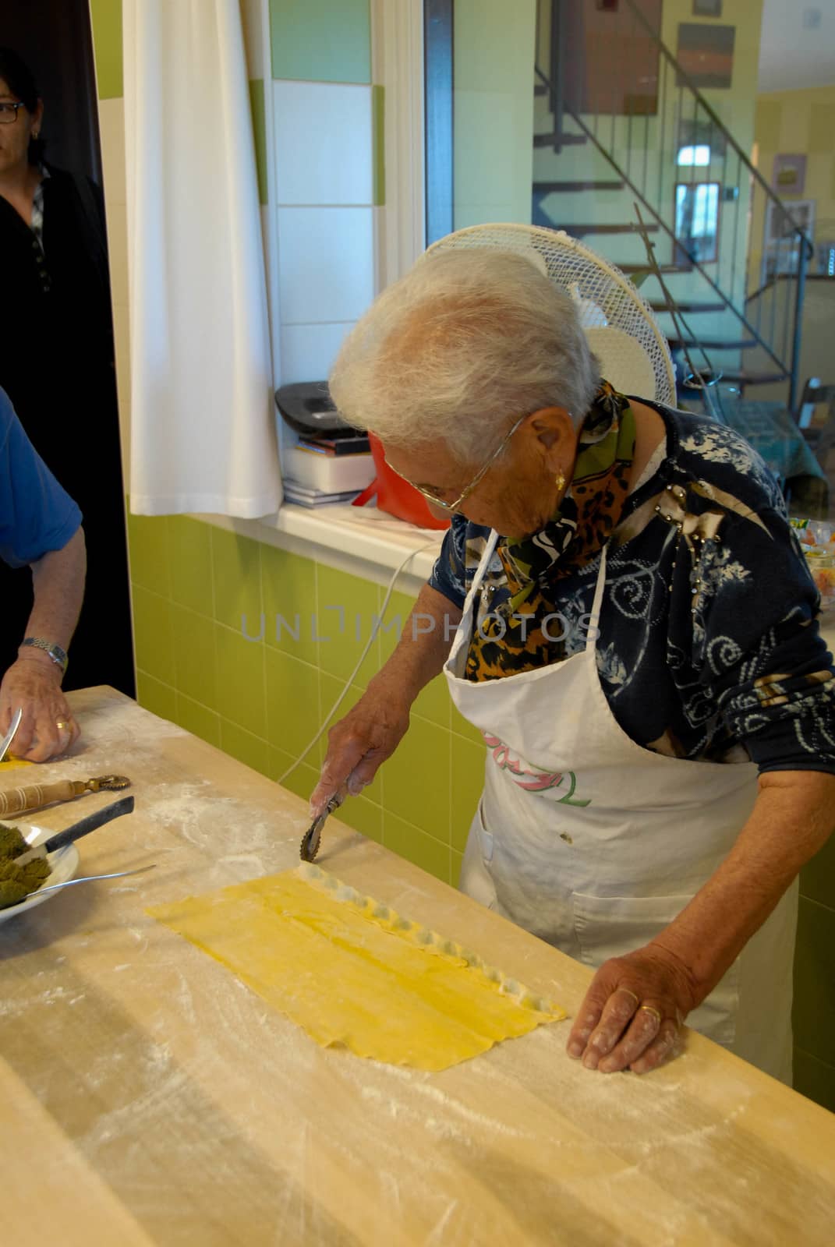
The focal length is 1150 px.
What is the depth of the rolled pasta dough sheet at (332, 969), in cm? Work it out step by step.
Edge pixels: (152, 909), (562, 1016)
Actual size parallel to the image plane ≈ 40.5 cm
Size in the image = sqrt((562 - 152)^2 + (1016 - 909)^2) = 424 px
Depth = focal length * actual size / size in the image = 1150 * 40.5 / 424 = 109.8 cm
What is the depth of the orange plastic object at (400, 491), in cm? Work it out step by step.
Edge pixels: (368, 438), (447, 527)
Actual size parallel to the image plane ≈ 24.0 cm
Size in the image = sqrt((447 - 368)^2 + (527 - 438)^2) = 119 px
Depth = focal length * actual size / size in the image = 1150 * 24.0 / 119 = 231.9 cm
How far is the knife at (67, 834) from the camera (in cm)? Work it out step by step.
Edge pixels: (16, 864), (134, 801)
Actual size parallel to the image plane ≈ 14.6 cm
Size in the image = sqrt((134 - 16)^2 + (864 - 801)^2) = 134 px
Depth = focal length * actual size / size in the image = 1150 * 14.6 / 134 = 125.3 cm
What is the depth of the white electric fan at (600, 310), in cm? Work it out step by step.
Edge pixels: (450, 233), (676, 406)
Actual size parallel to the image plane ≈ 37.0 cm
Size in the image = sqrt((676 - 450)^2 + (406 - 233)^2) = 285 px
Depth = focal length * actual size / size in the image = 1150 * 37.0 / 285 = 149.3 cm
